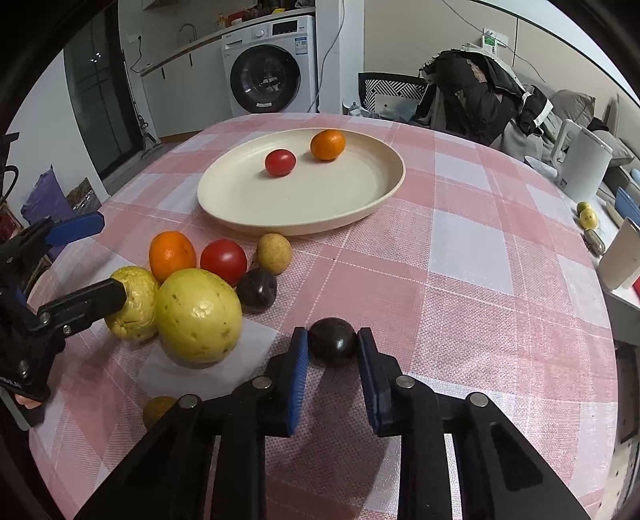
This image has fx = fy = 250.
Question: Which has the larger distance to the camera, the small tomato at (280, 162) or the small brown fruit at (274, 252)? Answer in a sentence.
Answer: Depth comparison of the small tomato at (280, 162) and the small brown fruit at (274, 252): the farther is the small tomato.

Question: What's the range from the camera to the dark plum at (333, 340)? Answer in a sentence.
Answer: The dark plum at (333, 340) appears at a camera distance of 0.115 m.

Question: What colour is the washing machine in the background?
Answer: The washing machine is white, with a dark round door.

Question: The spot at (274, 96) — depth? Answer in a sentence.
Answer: The spot at (274, 96) has a depth from the camera of 1.231 m.

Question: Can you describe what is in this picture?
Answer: A black gripper holds a small dark round item over a table with a pink and white checked cloth, where a plate and various small fruits and tomatoes sit, with a washing machine and a dark bag in the background.

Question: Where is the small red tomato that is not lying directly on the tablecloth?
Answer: It is on the plate, next to a small orange fruit.

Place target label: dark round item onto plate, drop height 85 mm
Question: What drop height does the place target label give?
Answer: The label gives a drop height of 85 mm.

